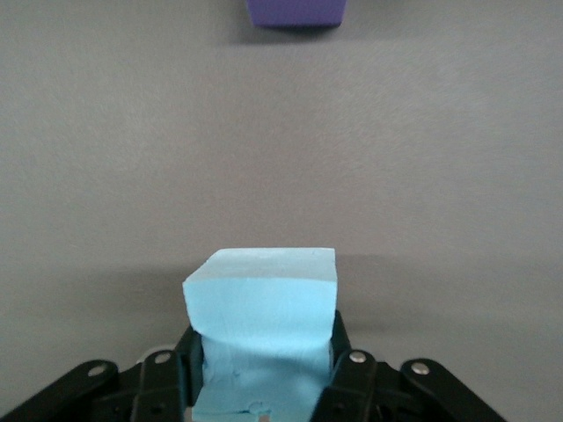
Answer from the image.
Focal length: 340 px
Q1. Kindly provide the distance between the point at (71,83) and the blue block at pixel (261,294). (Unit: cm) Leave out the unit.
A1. 22.5

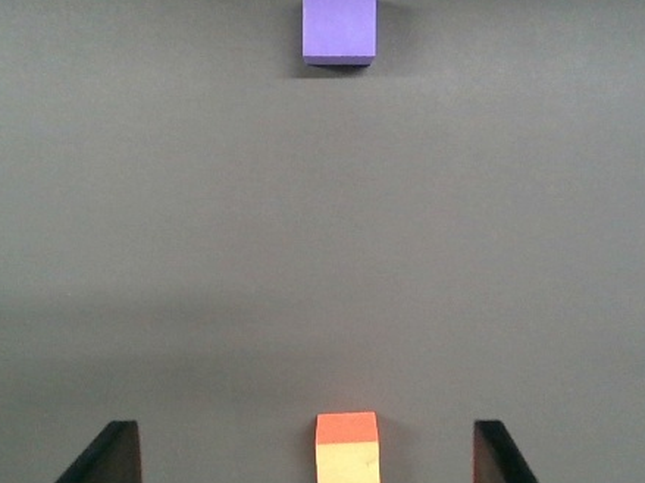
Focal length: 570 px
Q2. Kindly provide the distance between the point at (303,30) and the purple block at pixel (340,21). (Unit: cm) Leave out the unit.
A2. 3.2

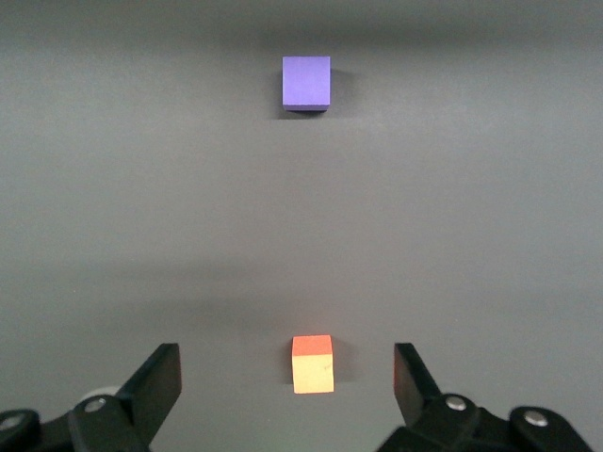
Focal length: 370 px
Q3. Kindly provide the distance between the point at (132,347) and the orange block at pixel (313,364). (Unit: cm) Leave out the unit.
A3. 30.7

